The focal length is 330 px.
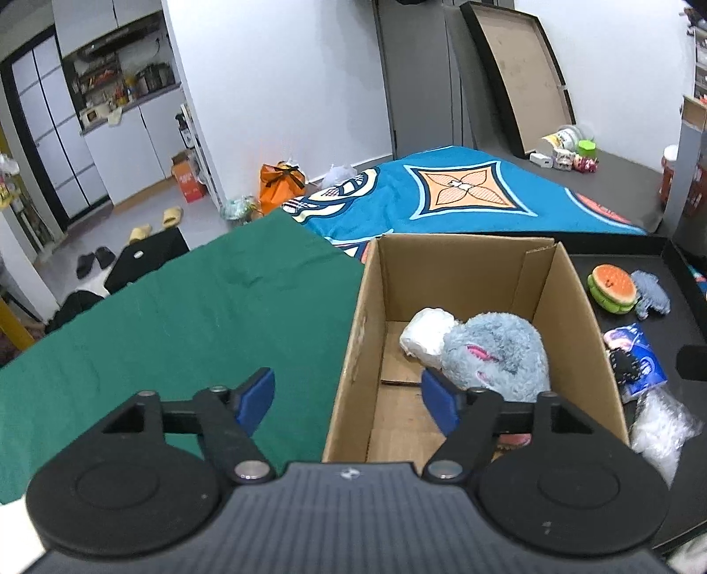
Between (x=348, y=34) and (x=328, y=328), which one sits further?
(x=348, y=34)

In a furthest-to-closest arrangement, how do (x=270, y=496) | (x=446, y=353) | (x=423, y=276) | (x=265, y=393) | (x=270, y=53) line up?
(x=270, y=53) → (x=423, y=276) → (x=446, y=353) → (x=265, y=393) → (x=270, y=496)

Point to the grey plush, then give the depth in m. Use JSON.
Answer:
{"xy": [497, 353], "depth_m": 0.192}

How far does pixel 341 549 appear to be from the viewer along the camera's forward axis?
3.9cm

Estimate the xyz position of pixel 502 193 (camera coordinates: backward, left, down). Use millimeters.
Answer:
(-458, -242, -160)

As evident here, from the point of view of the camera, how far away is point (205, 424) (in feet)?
0.246

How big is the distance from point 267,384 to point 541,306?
23.5 cm

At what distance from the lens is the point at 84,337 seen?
1.261 feet

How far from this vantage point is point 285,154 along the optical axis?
1359 millimetres

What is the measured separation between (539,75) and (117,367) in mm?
1118

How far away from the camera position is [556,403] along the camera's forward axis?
8.0 cm

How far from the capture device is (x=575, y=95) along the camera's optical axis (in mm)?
655

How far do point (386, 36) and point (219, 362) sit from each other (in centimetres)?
156.6

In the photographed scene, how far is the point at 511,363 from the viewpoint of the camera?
0.603 ft

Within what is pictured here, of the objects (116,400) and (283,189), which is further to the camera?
(283,189)

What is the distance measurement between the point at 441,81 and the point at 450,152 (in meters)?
0.786

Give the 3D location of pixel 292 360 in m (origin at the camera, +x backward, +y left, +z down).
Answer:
(-0.309, 0.054, 0.063)

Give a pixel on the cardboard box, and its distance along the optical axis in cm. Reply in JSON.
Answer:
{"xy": [354, 353], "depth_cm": 17.8}

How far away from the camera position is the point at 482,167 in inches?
20.62
